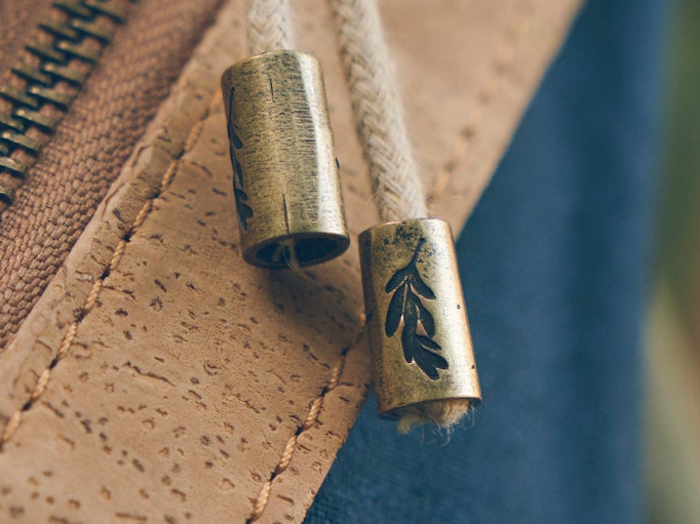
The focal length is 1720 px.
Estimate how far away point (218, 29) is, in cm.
13.8
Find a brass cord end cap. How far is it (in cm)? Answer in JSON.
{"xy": [284, 162], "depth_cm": 12.6}
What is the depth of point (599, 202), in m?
0.17
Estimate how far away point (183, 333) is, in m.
0.13
